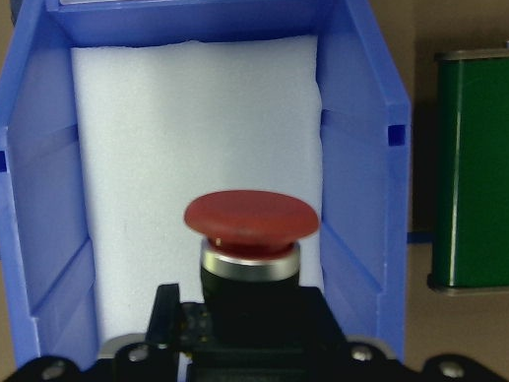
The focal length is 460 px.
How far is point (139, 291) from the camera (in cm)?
33.4
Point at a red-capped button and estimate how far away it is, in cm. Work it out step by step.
Position in the image: (247, 223)
Opposite edges: (187, 223), (318, 223)
Size in the image = 318 - 187 = 131 px
Actual size ≈ 4.3 cm
Depth = focal length × actual size / size in the image = 460 × 4.3 / 131 = 15.1 cm
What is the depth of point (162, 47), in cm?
31.6
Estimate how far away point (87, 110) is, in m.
0.322
